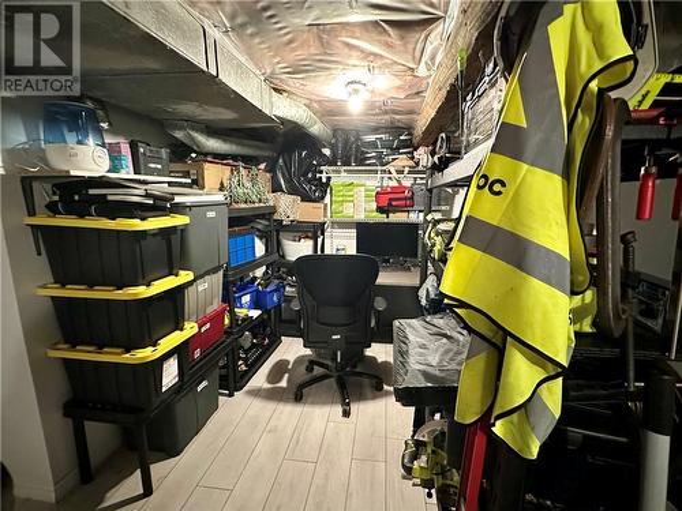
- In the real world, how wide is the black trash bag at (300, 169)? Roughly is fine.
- Approximately 0.5 m.
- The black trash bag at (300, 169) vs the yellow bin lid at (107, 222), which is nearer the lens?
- The yellow bin lid.
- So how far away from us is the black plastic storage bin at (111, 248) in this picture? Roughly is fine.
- Approximately 1.6 m.
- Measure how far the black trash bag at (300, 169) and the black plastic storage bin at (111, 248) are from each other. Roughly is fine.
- Approximately 2.3 m.
